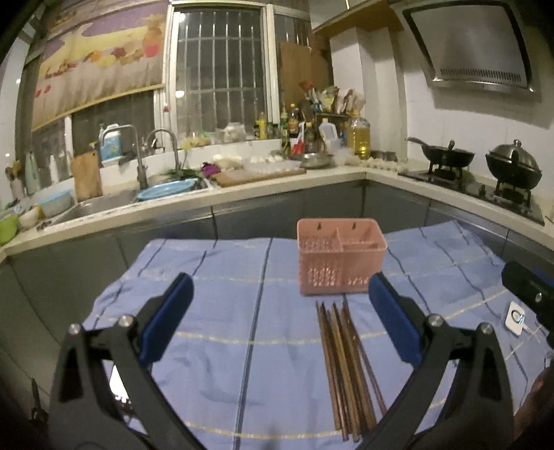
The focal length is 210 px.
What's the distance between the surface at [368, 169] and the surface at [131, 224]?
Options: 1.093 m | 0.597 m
1.093 m
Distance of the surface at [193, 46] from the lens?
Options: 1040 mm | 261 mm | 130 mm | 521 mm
1040 mm
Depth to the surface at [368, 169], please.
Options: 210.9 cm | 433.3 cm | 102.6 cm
102.6 cm
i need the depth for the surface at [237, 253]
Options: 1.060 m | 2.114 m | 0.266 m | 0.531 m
0.531 m
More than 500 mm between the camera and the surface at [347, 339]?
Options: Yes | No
No
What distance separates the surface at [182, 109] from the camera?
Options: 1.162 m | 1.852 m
1.162 m
